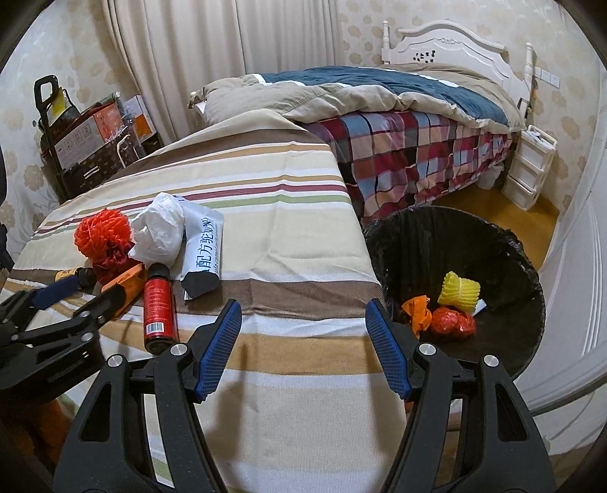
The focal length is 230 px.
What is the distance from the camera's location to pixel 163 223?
153 mm

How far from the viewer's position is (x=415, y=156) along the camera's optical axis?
635 millimetres

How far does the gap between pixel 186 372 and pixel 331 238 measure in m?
0.143

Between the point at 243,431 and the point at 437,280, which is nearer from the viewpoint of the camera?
the point at 243,431

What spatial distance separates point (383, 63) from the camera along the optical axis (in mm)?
1871

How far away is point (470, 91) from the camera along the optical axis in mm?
920

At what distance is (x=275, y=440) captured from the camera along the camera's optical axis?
3.44 inches

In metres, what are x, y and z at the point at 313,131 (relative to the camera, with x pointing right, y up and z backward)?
(0.020, 0.240, -0.454)

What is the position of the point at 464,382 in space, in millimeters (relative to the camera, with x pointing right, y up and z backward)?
(56, -48, -57)

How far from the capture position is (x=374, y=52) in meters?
1.818

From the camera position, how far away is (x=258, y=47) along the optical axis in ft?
4.751

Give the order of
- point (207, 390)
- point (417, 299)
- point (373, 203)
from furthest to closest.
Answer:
1. point (373, 203)
2. point (417, 299)
3. point (207, 390)

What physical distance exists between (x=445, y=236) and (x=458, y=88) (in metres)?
1.343

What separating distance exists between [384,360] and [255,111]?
1.296ft

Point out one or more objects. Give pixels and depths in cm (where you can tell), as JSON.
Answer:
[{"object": "yellow net", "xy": [459, 290]}, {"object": "bed", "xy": [398, 113], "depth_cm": 53.9}, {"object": "white door", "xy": [576, 265]}, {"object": "black-lined bin", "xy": [504, 265], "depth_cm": 25.6}]

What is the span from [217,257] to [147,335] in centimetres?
7.4

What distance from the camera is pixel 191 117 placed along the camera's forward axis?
1589mm

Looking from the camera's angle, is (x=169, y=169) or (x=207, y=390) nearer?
(x=207, y=390)
